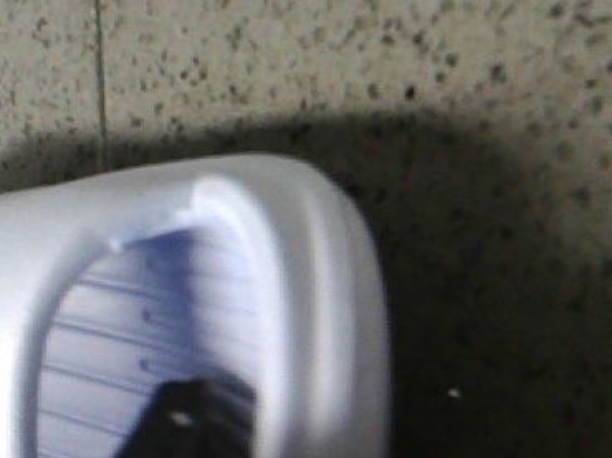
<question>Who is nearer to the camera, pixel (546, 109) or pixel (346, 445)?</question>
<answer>pixel (346, 445)</answer>
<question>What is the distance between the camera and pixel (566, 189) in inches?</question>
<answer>4.3 in</answer>
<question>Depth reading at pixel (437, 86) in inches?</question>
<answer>4.7 in</answer>
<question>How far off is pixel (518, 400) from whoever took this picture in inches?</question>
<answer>4.5 in</answer>
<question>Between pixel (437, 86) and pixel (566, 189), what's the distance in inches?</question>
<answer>0.9 in</answer>
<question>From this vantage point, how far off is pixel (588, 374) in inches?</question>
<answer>4.3 in</answer>
